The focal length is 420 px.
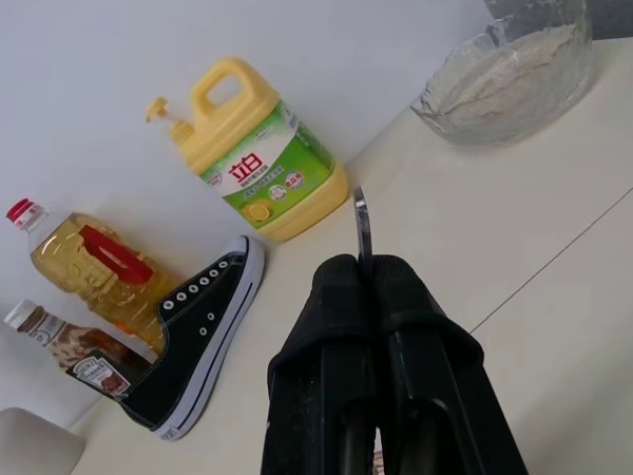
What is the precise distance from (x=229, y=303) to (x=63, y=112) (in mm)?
326

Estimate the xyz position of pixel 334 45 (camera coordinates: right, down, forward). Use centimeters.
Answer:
(2.5, -26.2, 56.4)

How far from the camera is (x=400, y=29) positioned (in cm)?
57.6

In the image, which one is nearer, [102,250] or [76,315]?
[102,250]

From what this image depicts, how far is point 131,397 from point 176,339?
0.07 m

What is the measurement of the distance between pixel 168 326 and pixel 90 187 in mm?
247

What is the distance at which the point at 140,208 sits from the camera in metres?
0.59

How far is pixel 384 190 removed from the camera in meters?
0.48

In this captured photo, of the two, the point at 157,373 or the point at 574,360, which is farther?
the point at 157,373

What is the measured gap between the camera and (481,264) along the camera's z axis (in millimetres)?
302

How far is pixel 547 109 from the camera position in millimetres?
356

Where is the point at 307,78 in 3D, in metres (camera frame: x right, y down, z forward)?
(-0.012, -0.219, 0.570)

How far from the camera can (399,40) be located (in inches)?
22.85

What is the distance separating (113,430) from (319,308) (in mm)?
599

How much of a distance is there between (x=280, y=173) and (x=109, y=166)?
0.798 ft

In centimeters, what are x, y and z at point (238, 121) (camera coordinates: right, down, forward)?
(-8.9, -13.3, 47.7)

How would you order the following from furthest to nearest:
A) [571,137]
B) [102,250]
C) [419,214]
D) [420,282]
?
[102,250]
[419,214]
[571,137]
[420,282]

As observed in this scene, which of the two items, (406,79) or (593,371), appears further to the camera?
(406,79)

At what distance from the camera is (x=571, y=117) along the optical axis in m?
0.35

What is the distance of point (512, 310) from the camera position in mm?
256

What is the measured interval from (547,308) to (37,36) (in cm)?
60.5

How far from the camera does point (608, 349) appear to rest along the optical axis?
0.20 meters

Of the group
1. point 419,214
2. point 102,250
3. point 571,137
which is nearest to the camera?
point 571,137
